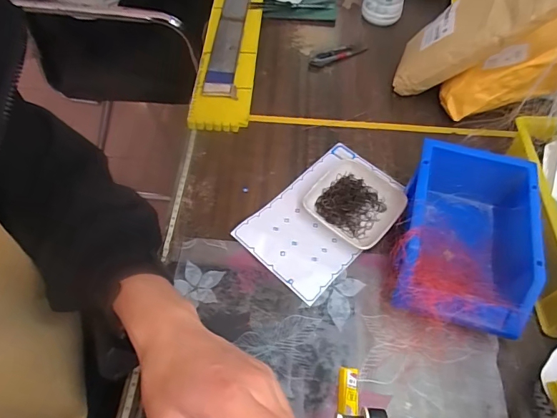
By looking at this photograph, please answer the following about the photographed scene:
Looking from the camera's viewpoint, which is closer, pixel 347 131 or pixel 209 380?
pixel 209 380

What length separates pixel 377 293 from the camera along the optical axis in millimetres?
428

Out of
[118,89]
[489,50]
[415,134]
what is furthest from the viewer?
[118,89]

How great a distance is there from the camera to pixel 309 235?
0.46m

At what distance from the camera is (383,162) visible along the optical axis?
531 millimetres

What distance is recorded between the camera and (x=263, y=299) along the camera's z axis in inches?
16.52

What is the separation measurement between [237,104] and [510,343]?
43.1 cm

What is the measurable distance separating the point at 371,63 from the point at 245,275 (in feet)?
1.28

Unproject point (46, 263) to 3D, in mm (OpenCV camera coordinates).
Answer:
(-203, 47, 351)

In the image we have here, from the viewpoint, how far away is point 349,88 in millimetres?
612

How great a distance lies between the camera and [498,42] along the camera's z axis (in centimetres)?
47.0

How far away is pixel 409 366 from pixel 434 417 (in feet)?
0.15

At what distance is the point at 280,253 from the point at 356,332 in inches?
4.47

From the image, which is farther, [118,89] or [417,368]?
[118,89]

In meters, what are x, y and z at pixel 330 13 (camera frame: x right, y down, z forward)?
(0.090, -0.335, 0.689)

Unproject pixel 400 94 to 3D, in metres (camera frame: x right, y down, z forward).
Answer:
(0.179, -0.167, 0.589)

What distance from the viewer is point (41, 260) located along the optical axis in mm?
351

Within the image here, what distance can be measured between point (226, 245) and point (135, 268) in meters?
0.13

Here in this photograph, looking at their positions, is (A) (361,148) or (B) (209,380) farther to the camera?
(A) (361,148)

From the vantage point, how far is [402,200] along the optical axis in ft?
1.57

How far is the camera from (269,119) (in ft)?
1.83

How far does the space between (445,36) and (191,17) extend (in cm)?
46.5

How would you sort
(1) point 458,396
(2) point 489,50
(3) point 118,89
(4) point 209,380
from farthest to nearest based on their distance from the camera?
(3) point 118,89, (2) point 489,50, (1) point 458,396, (4) point 209,380
